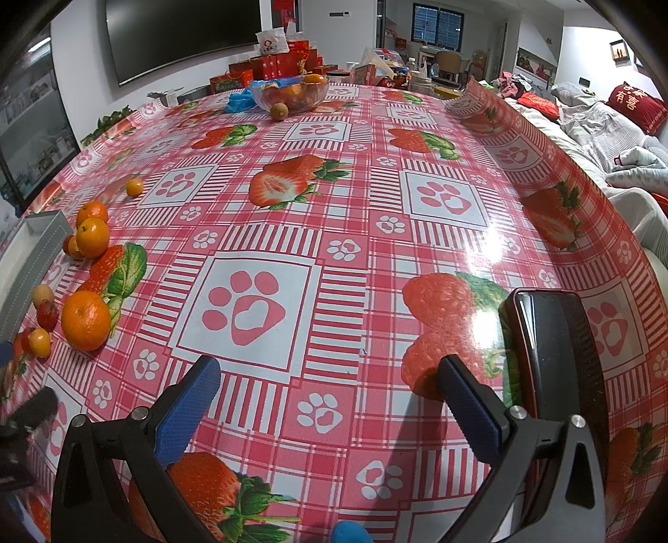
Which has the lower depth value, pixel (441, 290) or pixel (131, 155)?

pixel (441, 290)

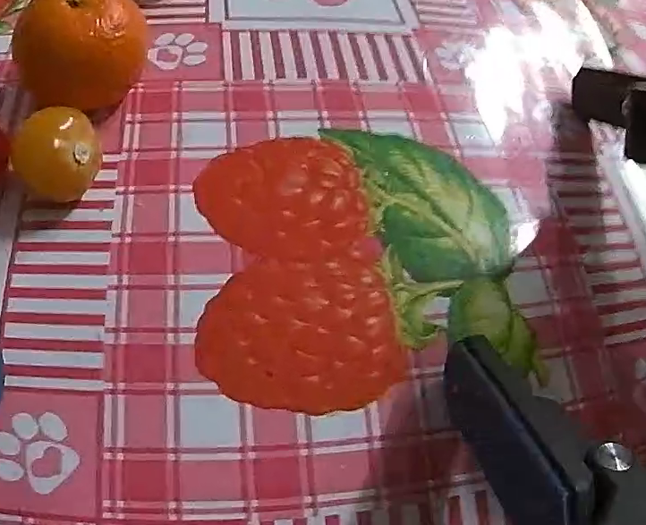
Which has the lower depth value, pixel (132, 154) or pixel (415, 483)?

pixel (415, 483)

